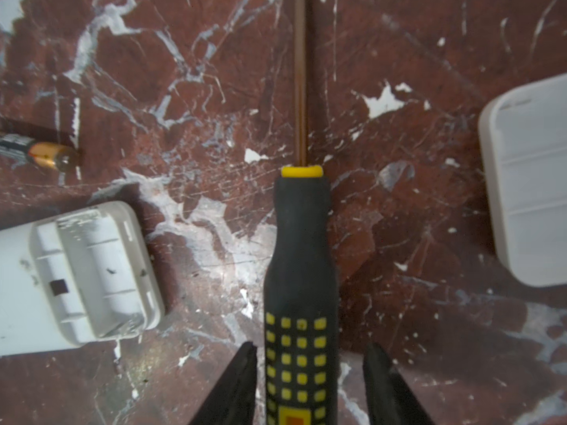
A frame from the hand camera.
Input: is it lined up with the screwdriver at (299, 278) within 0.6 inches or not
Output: No.
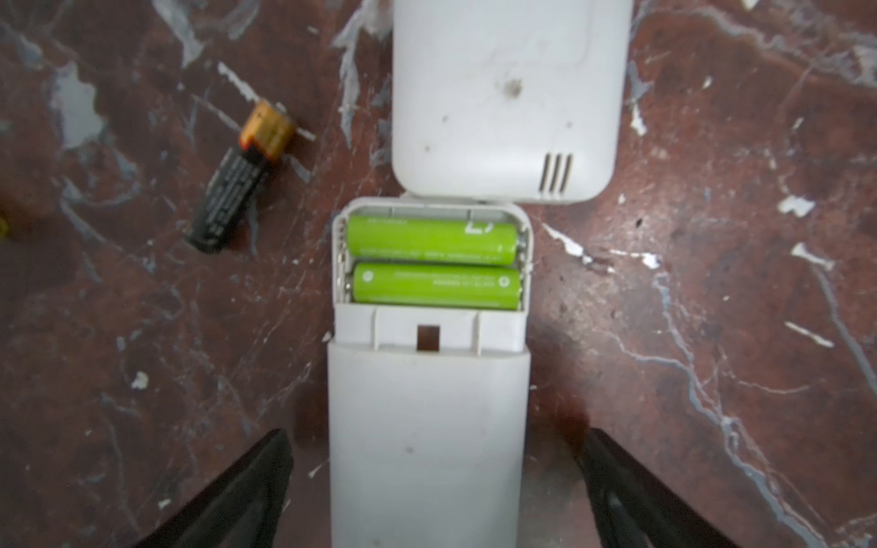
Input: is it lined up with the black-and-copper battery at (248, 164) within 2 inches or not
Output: No.
